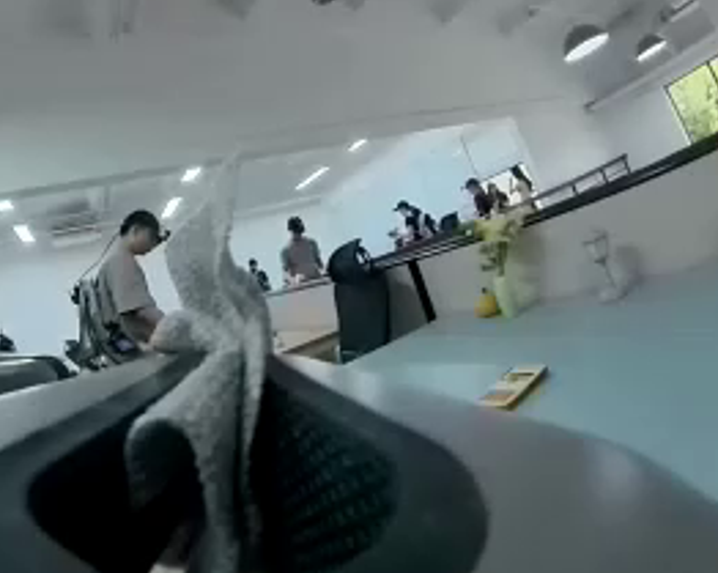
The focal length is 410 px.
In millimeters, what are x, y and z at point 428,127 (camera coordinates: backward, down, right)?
(-4513, -1713, 843)

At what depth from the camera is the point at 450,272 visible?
1614 mm

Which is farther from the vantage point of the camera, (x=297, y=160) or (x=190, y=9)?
(x=297, y=160)

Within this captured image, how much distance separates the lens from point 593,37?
3.51 meters

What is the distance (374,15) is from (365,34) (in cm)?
35.5

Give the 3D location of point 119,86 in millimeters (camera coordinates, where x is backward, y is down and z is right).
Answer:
(-2515, -1456, -1797)

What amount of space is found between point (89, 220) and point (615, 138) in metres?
8.06

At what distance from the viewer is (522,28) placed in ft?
17.72

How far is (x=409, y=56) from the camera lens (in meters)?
4.22

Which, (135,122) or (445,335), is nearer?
(445,335)

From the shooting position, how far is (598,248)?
1.04 meters

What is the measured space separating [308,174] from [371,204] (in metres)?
0.96

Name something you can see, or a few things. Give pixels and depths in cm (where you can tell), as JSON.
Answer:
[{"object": "grey cloth", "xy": [220, 390]}, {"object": "calculator", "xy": [511, 387], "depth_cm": 79.6}]

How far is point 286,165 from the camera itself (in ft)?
17.37

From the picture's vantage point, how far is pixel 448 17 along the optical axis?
4557 millimetres

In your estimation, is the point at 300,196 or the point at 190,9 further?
the point at 300,196

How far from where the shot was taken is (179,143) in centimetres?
281.7

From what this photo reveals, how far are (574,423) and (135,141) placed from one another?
3.04 m
